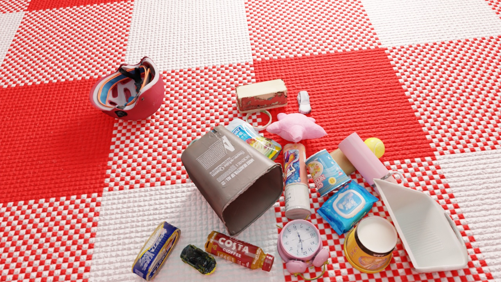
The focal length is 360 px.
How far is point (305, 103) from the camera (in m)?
1.193
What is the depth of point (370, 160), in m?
0.979
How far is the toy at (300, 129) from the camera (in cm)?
109.9
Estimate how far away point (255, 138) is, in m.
1.083
